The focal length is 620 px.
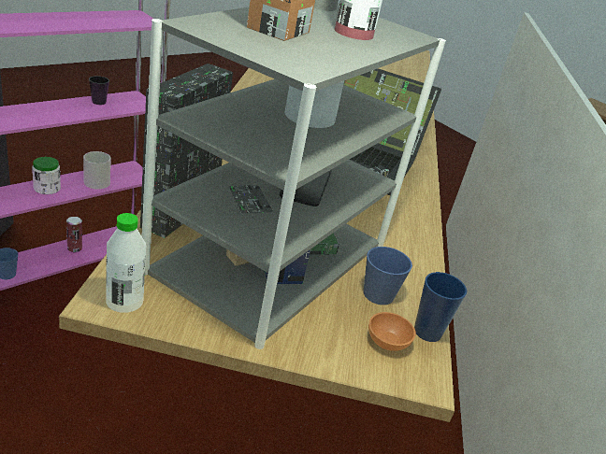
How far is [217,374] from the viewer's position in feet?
6.544

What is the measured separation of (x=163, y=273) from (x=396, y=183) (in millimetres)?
471

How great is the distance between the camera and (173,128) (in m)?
0.904

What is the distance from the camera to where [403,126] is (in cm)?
108.4

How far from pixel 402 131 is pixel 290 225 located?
29.79 inches

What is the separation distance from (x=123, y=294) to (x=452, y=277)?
0.539m

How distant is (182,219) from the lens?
3.179 feet

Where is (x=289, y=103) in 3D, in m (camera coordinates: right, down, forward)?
(-0.022, -0.200, 0.998)

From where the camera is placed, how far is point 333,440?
73.08 inches

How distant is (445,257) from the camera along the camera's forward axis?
2814mm

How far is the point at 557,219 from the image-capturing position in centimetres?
158.5

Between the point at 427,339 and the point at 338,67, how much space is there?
498mm

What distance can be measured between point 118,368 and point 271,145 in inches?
50.71

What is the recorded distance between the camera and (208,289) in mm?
1055

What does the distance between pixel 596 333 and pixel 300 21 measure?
85.6cm

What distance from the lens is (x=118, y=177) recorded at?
2.304 m

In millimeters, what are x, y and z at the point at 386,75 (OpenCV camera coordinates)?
(228, -414, 1677)

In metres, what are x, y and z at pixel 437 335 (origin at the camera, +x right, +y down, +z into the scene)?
(0.230, 0.186, 1.049)
